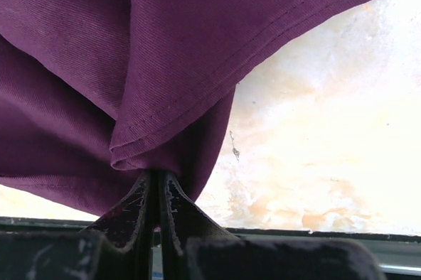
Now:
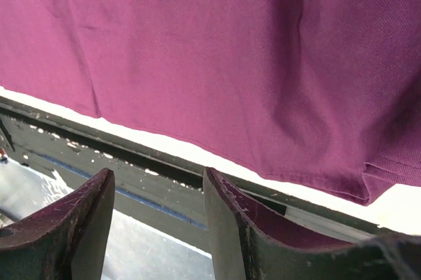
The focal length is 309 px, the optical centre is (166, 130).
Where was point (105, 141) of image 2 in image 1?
[71, 225]
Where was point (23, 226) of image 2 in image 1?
on the gripper
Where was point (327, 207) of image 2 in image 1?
[264, 226]
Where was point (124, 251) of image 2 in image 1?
out of view
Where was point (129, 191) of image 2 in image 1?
hidden
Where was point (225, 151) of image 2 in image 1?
hidden
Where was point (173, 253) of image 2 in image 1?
out of view
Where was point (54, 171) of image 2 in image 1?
hidden
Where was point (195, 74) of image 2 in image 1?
hidden
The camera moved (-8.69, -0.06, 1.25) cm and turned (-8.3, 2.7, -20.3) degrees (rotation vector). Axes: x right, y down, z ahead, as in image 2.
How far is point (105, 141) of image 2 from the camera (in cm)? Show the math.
Match in image 1: (71, 225)
Lens distortion: small
Corrected for the turn = (71, 225) rotated by (8.3, -2.7, 20.3) degrees = (38, 139)
Shift in x = 38 - 105 = -67 px
Pixels from centre = 38 - 166 = -128 px
Depth = (focal length * move right - pixels from centre * move ahead) / shift = (309 * (-8.69) - (-128) * 1.25) / (-67) = (-2685.21 - (-160)) / (-67) = -2525.21 / (-67) = 37.7 cm
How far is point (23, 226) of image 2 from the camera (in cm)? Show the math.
Match in image 1: it moves with the camera, so can't triangulate
Depth: about 7.8 cm
